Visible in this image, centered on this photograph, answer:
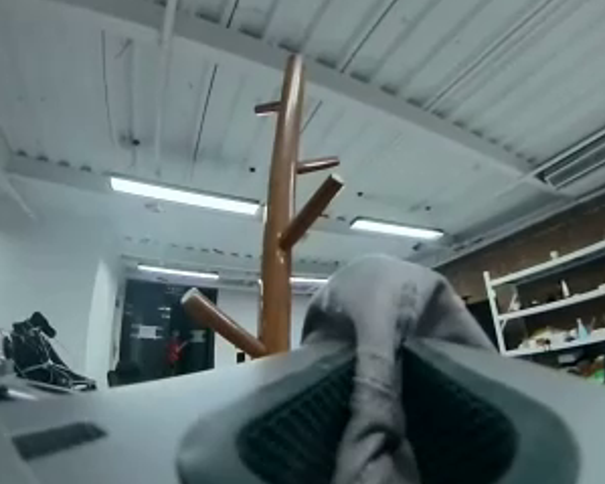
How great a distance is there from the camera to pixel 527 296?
9.650 ft

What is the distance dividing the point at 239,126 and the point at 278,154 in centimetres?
206.9

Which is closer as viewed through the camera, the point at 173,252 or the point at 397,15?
the point at 397,15

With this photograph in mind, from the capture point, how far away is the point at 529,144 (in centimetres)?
217.0

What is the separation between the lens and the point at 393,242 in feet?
14.416

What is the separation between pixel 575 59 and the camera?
124.9 cm

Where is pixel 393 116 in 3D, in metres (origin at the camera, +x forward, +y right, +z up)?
(1.773, 0.560, 0.798)

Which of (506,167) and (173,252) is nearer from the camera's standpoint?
(506,167)

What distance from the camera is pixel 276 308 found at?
0.999ft

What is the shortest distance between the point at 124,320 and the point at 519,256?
619.2 centimetres

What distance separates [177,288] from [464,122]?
5.308m

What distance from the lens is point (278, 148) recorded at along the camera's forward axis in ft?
1.214

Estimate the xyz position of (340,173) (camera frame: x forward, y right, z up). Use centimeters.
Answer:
(279.8, 34.5, 63.7)

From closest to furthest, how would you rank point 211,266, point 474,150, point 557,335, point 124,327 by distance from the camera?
1. point 474,150
2. point 557,335
3. point 211,266
4. point 124,327

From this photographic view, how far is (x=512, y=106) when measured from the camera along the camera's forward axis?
177.1 centimetres

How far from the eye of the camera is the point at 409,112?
1847mm

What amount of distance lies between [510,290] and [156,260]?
16.219 ft

